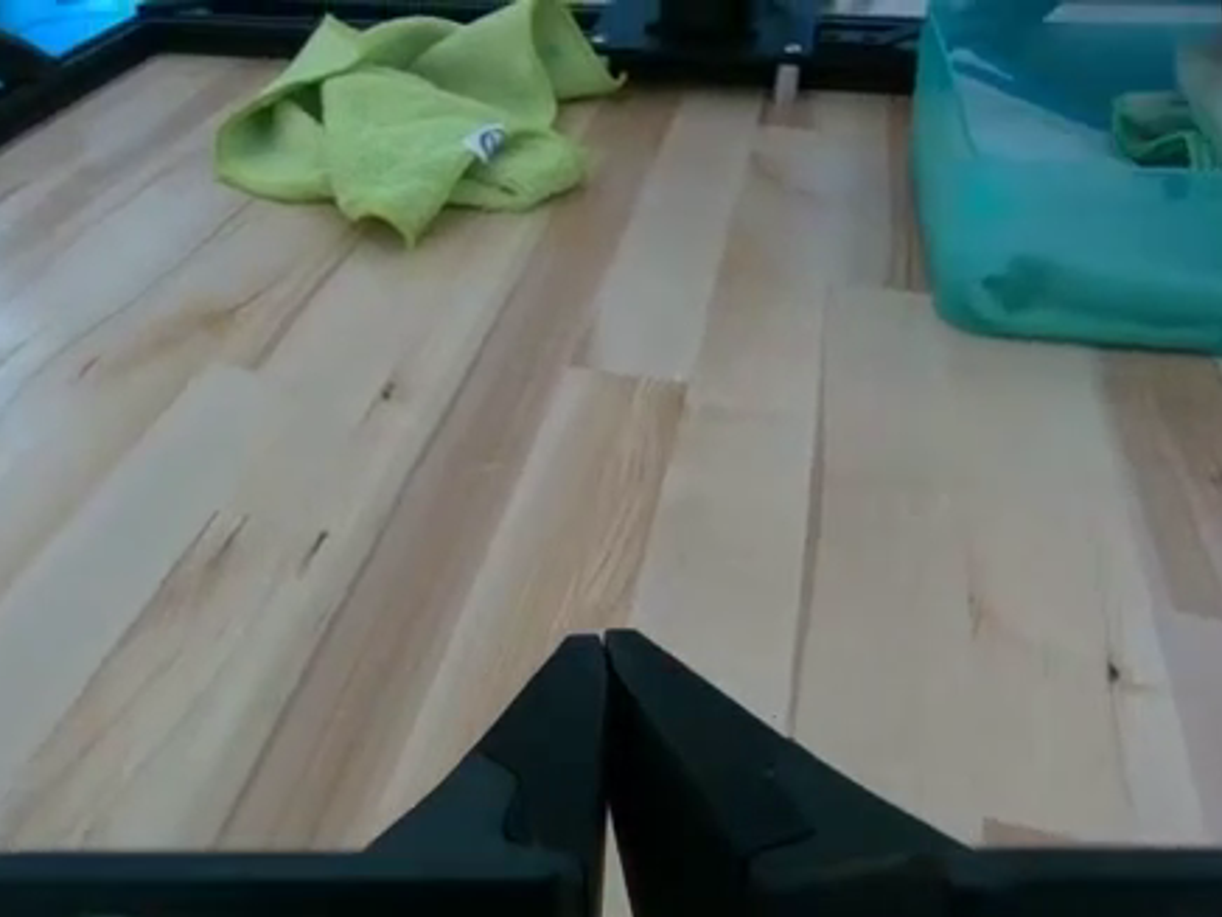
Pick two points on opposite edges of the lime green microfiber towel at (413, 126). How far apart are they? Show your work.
Physical size ≈ 17.6 cm
Endpoints: (217, 143), (555, 114)
Size in pixels = √((555 - 217)² + (143 - 114)²) = 339 px
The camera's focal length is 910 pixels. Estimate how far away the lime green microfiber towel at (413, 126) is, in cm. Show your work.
Distance = focal length × physical size / size in pixels = 910 × 17.6 / 339 = 47.2 cm
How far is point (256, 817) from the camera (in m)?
0.21
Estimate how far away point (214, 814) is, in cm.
20.7
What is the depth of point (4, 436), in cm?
31.2
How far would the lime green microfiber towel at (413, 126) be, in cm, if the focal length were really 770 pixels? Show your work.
Distance = focal length × physical size / size in pixels = 770 × 17.6 / 339 = 40.0 cm
